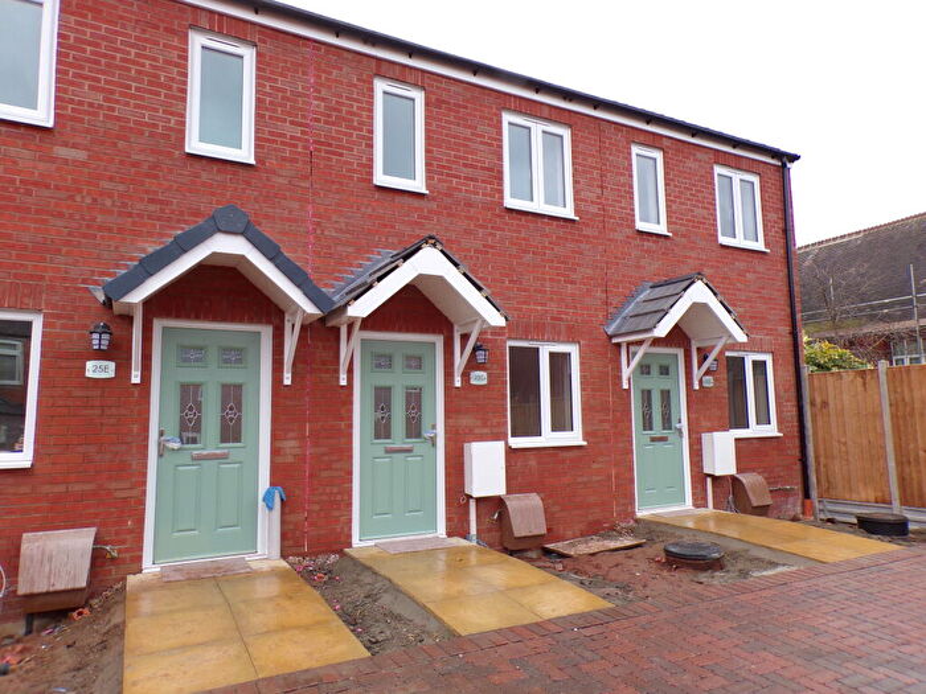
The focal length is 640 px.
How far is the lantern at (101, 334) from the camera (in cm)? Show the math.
Opposite edges: (102, 321), (101, 351)
Physical span: about 24.0 cm
Apparent span = sqrt((102 - 101)^2 + (351 - 321)^2) = 30 px
Distance from the camera = focal length * physical span / apparent span = 640 * 24.0 / 30 = 512.0 cm
